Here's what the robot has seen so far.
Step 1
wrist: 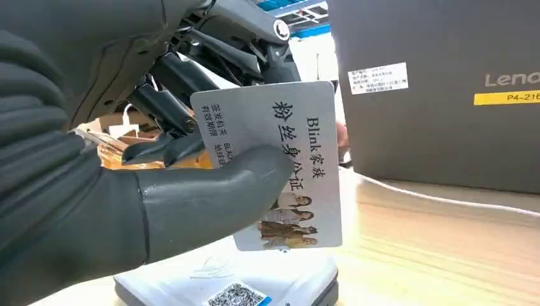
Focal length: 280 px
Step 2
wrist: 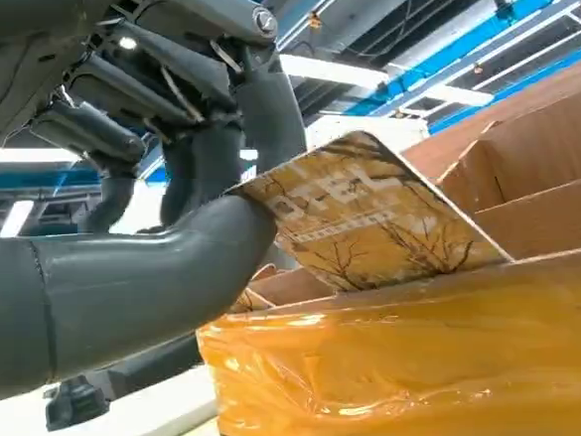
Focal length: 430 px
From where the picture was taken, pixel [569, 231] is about 11.4 centimetres away.
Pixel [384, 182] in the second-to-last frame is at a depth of 34.3 centimetres.
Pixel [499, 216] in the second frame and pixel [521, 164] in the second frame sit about 10.2 centimetres from each other.
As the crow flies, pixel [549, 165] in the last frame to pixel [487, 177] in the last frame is 2.5 centimetres.
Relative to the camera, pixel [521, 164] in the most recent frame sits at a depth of 20.9 centimetres.
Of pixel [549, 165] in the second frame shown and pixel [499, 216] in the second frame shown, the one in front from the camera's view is pixel [499, 216] in the second frame shown.
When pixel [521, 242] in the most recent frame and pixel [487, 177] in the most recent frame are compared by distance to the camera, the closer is pixel [521, 242] in the most recent frame.
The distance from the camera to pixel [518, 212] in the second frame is 11.9 centimetres.
